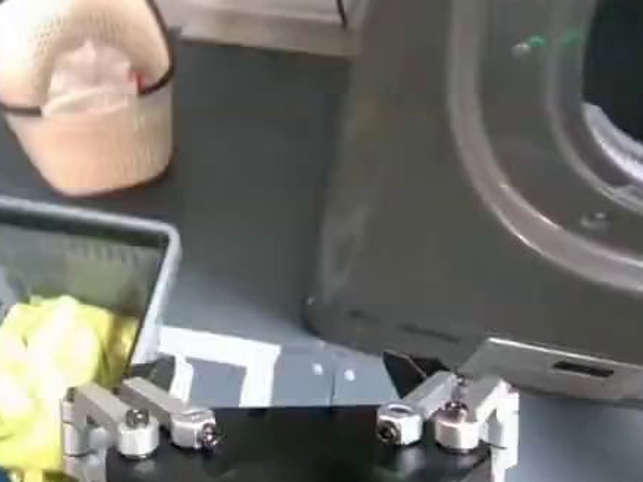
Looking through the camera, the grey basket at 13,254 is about 57.8 cm away.
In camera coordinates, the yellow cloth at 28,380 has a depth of 52.1 cm.
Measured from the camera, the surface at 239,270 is 77.3 cm away.
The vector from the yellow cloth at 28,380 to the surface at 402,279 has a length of 44.7 cm.
